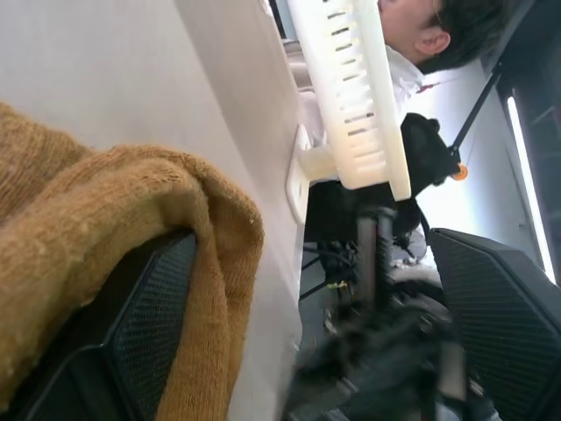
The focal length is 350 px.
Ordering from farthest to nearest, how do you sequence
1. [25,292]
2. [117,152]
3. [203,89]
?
[203,89], [117,152], [25,292]

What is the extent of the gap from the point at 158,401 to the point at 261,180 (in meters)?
0.20

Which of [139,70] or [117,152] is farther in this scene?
[139,70]

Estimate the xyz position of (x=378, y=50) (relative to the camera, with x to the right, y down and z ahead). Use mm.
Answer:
(55, -93, 195)

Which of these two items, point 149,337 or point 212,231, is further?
point 212,231

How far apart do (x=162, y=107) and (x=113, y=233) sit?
106mm

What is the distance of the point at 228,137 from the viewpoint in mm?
223

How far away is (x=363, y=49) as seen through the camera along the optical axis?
0.20 meters

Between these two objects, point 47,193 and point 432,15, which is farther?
point 432,15

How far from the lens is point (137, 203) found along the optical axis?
0.07 m

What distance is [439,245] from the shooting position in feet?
0.30

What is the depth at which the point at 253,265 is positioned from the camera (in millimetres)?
118

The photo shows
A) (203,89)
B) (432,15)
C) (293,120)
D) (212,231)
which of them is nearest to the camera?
(212,231)

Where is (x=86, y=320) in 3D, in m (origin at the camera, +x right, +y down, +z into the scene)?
(-0.033, 0.019, 0.058)

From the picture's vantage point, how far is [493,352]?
0.07 metres

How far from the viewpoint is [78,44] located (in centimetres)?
11.4

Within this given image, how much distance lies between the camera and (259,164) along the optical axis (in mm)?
269

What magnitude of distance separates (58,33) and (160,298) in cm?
9.5

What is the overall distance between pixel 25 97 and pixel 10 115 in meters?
0.02

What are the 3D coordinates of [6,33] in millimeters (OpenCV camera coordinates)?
(-74, -48, 90)

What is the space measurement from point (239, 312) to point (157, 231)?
48mm

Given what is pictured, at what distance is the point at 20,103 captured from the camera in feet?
0.28

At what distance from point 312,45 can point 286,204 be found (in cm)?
14.3
